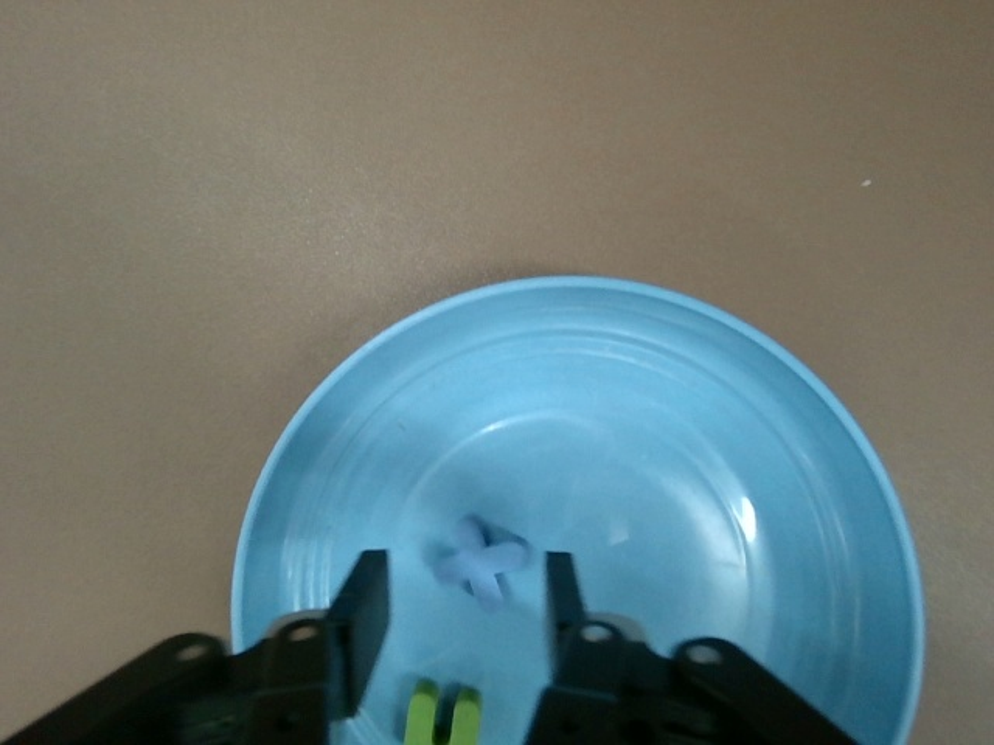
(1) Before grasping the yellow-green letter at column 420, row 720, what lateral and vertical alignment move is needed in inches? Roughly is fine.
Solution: 1 in to the left, 2 in down
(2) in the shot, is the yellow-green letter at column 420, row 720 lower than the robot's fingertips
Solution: yes
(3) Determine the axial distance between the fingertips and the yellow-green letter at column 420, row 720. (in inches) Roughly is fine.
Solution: roughly 1 in
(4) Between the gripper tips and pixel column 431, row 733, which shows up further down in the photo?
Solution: pixel column 431, row 733
